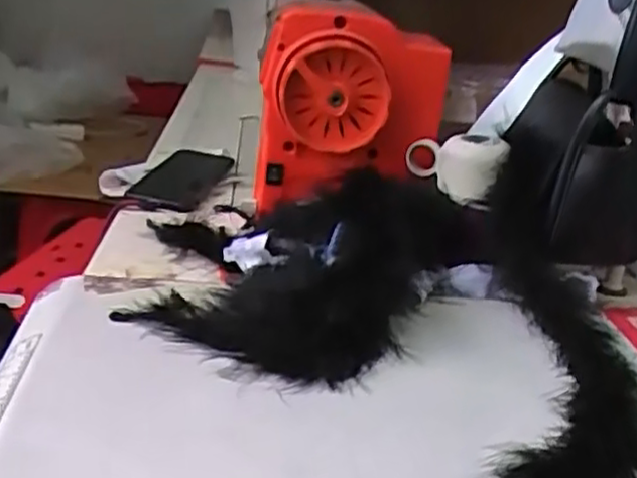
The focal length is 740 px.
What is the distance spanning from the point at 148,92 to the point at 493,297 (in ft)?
5.77

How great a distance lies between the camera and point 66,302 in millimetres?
546

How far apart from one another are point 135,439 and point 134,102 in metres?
1.92

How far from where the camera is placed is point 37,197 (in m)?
1.54

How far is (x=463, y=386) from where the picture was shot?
19.37 inches

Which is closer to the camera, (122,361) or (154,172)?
(122,361)

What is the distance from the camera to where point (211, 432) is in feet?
1.40

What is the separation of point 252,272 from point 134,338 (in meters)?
0.13

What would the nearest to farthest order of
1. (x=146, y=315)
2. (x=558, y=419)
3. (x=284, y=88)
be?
(x=558, y=419) < (x=146, y=315) < (x=284, y=88)

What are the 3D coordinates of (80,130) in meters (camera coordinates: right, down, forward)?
(-0.602, -0.274, 1.895)

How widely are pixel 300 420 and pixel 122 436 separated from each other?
0.338 feet

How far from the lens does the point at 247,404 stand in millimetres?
456

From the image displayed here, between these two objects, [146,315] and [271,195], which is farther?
[271,195]

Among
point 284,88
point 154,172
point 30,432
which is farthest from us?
point 154,172

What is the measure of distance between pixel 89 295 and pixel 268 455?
21.9 centimetres

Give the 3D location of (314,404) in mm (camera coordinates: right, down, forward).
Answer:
(-2, 103, 459)

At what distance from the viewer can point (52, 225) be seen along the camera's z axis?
1.67 metres

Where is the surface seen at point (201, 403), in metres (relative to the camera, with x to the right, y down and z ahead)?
(-0.071, 0.100, 0.451)

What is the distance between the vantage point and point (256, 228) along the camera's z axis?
2.297ft

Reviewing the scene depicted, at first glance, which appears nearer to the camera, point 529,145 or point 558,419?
point 558,419

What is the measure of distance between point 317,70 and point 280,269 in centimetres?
18.8

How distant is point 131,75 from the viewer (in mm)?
2602

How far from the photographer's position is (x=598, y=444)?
0.43 meters
